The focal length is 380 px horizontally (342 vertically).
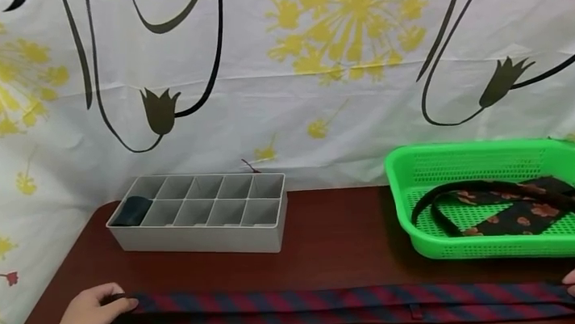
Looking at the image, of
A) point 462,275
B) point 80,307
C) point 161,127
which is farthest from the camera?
point 161,127

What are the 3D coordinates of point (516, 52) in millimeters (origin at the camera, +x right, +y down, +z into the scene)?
(367, -194, 606)

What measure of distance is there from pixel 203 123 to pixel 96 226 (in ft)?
1.097

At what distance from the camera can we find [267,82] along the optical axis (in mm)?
642

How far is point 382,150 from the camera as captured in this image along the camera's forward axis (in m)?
0.747

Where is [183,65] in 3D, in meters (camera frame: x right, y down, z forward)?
(-0.168, -0.173, 0.611)

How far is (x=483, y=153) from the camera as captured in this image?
2.419ft

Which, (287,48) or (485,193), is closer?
(287,48)

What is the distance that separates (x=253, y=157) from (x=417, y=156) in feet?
1.067

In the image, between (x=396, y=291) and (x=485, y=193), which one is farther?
(x=485, y=193)

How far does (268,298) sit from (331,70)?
16.38 inches

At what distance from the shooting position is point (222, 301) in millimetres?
588

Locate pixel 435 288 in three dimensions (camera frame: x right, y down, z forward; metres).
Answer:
(0.225, 0.214, 0.572)

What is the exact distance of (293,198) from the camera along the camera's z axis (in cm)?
80.0

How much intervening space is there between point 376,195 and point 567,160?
0.360 metres

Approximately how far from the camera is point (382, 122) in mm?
701

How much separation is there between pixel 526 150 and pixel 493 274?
0.299 meters

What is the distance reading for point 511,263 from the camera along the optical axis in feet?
1.959

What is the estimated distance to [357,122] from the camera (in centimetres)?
69.7

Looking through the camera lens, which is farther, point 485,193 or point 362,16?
point 485,193

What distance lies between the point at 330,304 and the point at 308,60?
0.424 m

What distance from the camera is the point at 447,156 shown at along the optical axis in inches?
29.24

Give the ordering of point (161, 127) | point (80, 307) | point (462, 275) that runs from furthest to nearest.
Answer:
point (161, 127), point (462, 275), point (80, 307)
